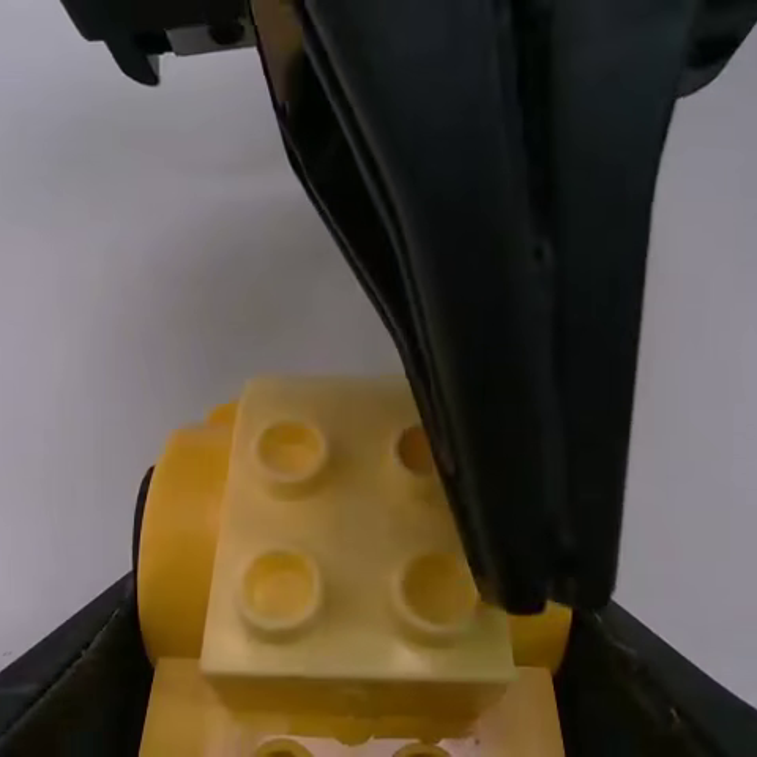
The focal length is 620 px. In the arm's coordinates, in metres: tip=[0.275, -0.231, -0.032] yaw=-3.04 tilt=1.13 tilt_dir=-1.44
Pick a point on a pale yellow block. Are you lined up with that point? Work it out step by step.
Pale yellow block: at (349, 544)
Spot straight below the gripper: (346, 607)
Error right in the image ≈ 0.002 m
Error up in the image ≈ -0.004 m
Image right, in the arm's axes = (cos(yaw), sin(yaw)) = (cos(-3.04), sin(-3.04)) = (-0.995, -0.101)
Image up, in the arm's axes = (-sin(yaw), cos(yaw)) = (0.101, -0.995)
Move = error right * image right + error up * image up = 0.002 * (-0.995, -0.101) + (-0.004) * (0.101, -0.995) = (-0.002, 0.004) m
Goal = tip + move = (0.275, -0.231) + (-0.002, 0.004) = (0.273, -0.227) m
Distance to move = sqrt((-0.002)^2 + 0.004^2) = 0.004 m
Lined up (within 0.02 m)? 0.004 < 0.02, so yes
